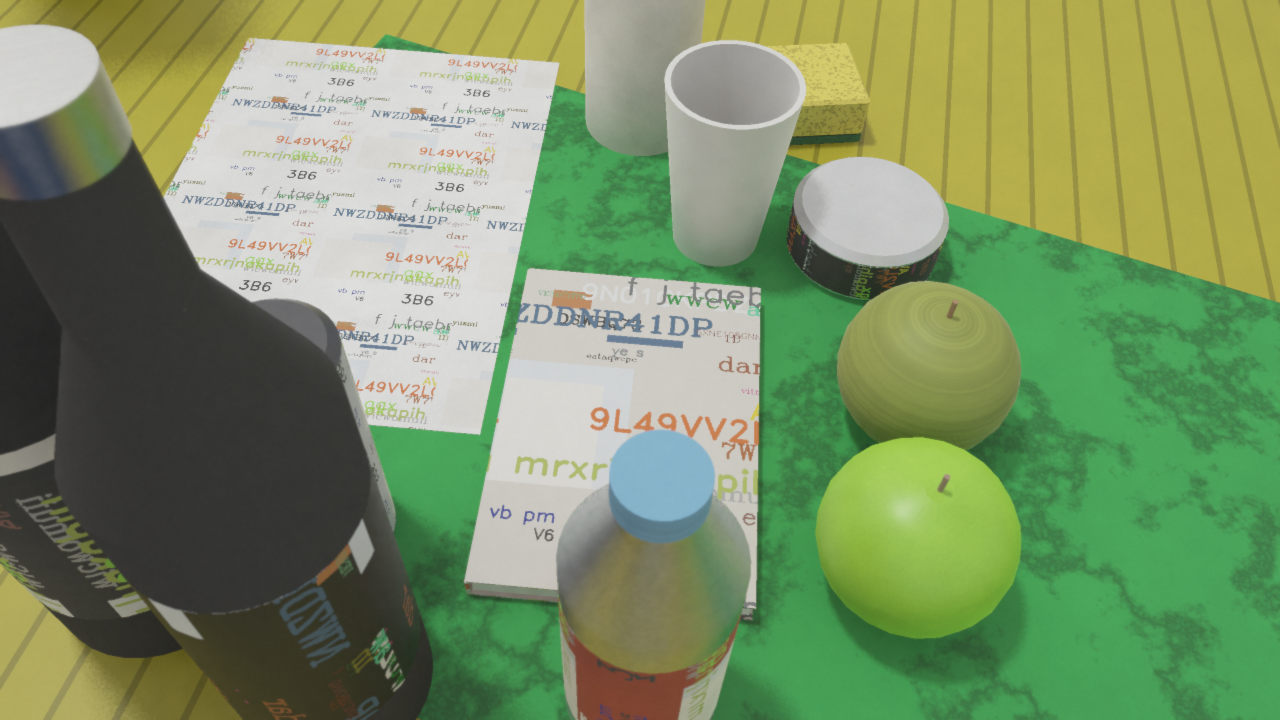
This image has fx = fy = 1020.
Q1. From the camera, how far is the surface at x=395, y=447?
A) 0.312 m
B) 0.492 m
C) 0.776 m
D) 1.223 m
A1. B) 0.492 m

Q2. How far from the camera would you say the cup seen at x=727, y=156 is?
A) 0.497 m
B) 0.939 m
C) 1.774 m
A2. A) 0.497 m

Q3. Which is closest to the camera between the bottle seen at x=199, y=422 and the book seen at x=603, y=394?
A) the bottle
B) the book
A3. A) the bottle

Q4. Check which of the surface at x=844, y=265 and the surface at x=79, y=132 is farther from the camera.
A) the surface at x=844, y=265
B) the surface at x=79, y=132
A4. A) the surface at x=844, y=265

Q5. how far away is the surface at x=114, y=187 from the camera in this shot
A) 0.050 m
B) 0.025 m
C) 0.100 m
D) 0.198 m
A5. D) 0.198 m

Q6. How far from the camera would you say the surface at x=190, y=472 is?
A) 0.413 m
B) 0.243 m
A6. B) 0.243 m

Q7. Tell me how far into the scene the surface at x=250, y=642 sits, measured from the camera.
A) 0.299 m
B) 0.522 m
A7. A) 0.299 m

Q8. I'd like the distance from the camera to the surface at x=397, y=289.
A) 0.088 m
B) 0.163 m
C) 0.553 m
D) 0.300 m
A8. C) 0.553 m

